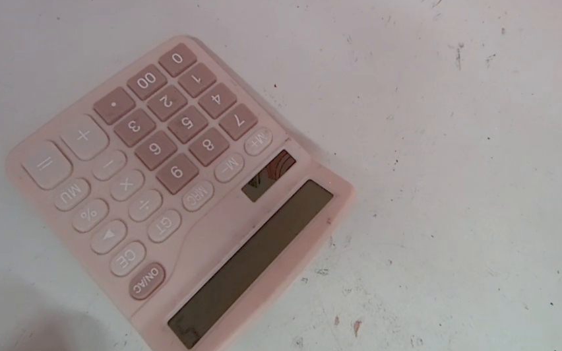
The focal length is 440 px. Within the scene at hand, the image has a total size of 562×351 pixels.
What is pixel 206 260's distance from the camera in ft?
0.72

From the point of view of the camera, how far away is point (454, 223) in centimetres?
28.5

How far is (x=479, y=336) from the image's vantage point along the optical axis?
0.872 feet

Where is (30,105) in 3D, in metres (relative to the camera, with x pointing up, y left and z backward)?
(0.036, 0.136, -0.254)

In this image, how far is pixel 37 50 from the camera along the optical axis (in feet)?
0.86

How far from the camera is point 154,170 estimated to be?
0.24 metres

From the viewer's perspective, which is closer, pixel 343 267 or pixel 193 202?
pixel 193 202

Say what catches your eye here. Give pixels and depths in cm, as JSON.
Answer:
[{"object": "pink calculator", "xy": [169, 202], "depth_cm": 23.0}]

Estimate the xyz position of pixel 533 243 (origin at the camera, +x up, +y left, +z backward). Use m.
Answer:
(-0.043, -0.174, -0.292)

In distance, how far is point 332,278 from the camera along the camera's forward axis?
10.21 inches

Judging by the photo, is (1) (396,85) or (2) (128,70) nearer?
(2) (128,70)

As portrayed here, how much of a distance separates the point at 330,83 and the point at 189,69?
93 mm

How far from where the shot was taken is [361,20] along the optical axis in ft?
1.04

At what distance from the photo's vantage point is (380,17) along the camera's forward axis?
12.59 inches

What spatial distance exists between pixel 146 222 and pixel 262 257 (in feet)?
0.20

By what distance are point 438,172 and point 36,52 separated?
256 millimetres

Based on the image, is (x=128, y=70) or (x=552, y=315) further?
(x=552, y=315)

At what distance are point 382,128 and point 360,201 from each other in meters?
0.05
